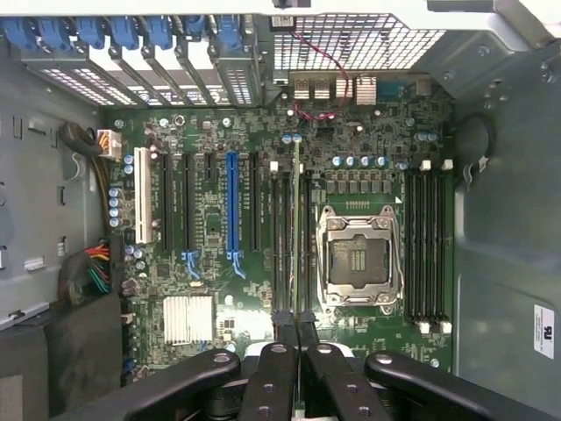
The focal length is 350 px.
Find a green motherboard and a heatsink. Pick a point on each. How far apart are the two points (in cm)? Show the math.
Green motherboard: at (349, 162), depth ≈ 31.3 cm
Heatsink: at (188, 315), depth ≈ 31.5 cm
Difference across the image ≈ 20.2 cm
Depth difference = 31.5 - 31.3 = 0.2 cm
Total distance = √(difference across the image² + depth difference²) = √(20.2² + 0.2²) = 20.2 cm
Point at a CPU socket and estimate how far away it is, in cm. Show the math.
Position in the image: (359, 271)
Opposite edges: (359, 216), (359, 304)
Apparent span = 304 - 216 = 88 px
Real span ≈ 8.2 cm
Distance = focal length · real span / apparent span = 350 · 8.2 / 88 = 32.6 cm
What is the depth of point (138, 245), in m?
0.318
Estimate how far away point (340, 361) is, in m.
0.101
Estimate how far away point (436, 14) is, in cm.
18.4
